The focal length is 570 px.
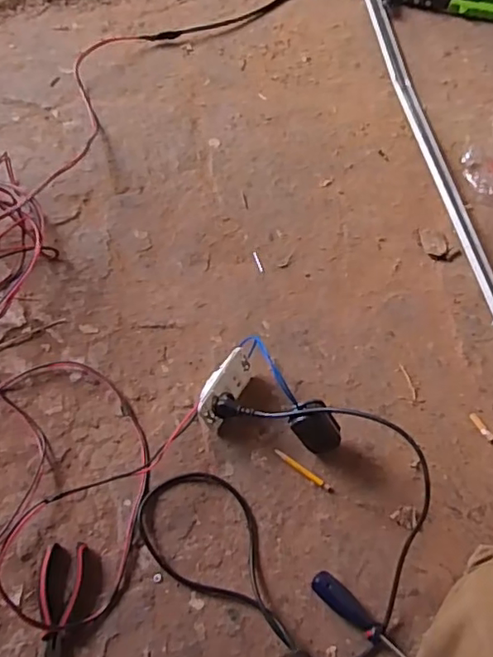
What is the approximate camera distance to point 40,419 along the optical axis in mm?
808

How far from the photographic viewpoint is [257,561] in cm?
72.3

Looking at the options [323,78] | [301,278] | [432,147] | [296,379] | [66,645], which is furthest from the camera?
[323,78]

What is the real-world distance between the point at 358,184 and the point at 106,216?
1.459 feet

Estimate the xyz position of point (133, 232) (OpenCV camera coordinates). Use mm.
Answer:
(-189, -160, 967)

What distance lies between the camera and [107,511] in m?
0.747

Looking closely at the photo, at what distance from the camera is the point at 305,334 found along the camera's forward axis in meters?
0.890

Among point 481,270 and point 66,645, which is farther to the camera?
point 481,270

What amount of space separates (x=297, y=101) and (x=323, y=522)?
788mm

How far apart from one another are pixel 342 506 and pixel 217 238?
0.473 meters

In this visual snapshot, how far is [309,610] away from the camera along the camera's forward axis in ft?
2.292

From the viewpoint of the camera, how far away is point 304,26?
4.055 ft

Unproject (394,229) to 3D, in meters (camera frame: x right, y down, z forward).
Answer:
(0.254, -0.168, 0.988)

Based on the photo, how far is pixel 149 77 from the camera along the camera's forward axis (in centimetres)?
114.7

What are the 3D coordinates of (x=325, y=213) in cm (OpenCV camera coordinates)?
(13.7, -19.9, 100.3)

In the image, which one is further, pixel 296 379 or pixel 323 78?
pixel 323 78

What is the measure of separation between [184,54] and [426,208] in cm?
58.4

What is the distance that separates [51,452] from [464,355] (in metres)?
0.622

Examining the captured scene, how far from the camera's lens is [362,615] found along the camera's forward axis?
0.685 meters

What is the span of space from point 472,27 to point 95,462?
3.766 ft

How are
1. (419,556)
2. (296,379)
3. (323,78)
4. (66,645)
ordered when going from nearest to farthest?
(66,645) → (419,556) → (296,379) → (323,78)

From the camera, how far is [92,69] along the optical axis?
1143 mm

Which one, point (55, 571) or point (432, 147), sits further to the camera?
point (432, 147)
